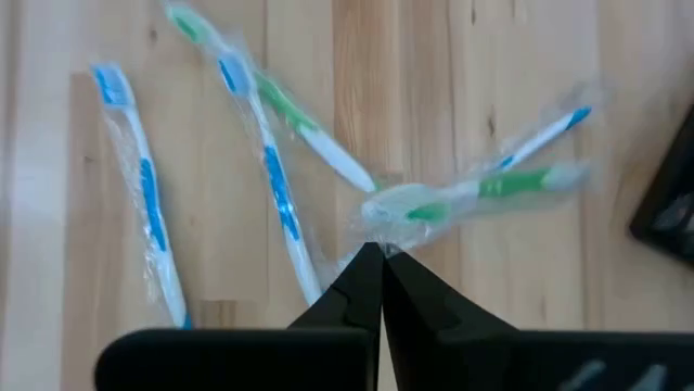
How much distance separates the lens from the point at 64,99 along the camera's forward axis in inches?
9.12

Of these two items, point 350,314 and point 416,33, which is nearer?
point 350,314

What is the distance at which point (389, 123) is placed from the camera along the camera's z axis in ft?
0.750

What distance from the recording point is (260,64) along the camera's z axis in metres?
0.232

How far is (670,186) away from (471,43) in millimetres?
150

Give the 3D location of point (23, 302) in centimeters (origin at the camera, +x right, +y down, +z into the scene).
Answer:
(-20.8, 6.8, 22.4)

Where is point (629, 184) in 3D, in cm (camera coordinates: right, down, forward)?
(18.1, -0.8, 22.4)

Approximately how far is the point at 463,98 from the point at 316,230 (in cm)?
12.8

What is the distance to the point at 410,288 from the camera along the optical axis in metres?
0.074

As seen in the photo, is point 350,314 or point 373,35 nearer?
point 350,314

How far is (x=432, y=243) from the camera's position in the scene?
223mm

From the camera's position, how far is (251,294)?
0.730 feet

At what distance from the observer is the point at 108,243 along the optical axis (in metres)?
0.225

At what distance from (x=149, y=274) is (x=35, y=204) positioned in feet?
0.292

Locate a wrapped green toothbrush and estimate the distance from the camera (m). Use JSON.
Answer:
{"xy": [476, 194], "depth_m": 0.225}

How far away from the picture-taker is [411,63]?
0.757 feet

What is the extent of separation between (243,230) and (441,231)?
0.415ft
